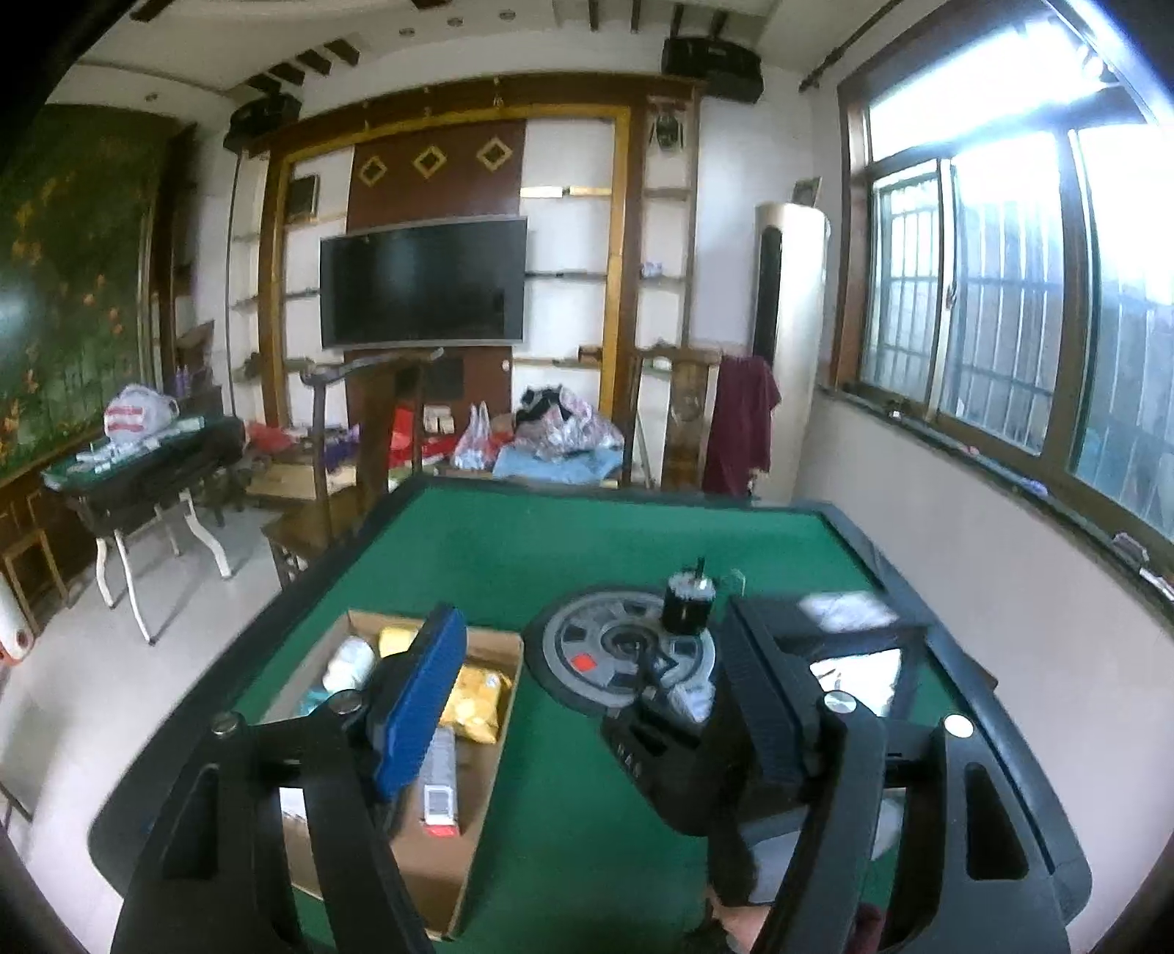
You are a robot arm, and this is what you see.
Q1. Suppose the black motor was accidentally set down in the yellow packet at (478, 698)'s spot. To return it, should it go right or left in this view?
A1. Right.

Q2. Someone meant to say 'the left one' of the yellow packet at (478, 698) and the black motor, as the camera sees them, but said 'the right one' by mistake. Which did they intend, the black motor or the yellow packet at (478, 698)?
A2. The yellow packet.

